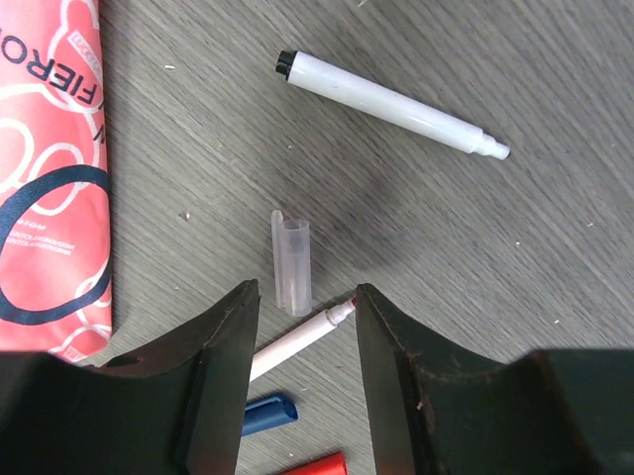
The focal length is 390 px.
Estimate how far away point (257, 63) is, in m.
0.128
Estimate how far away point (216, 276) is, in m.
0.166
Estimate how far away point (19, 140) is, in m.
0.117
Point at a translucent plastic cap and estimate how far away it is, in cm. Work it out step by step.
Location: (291, 233)
Edge pixels: (274, 263), (309, 262)
Size in pixels = √((309 - 274)² + (263 - 262)²) = 35 px
Physical size ≈ 1.4 cm
Depth = focal length × physical size / size in pixels = 390 × 1.4 / 35 = 15.6 cm
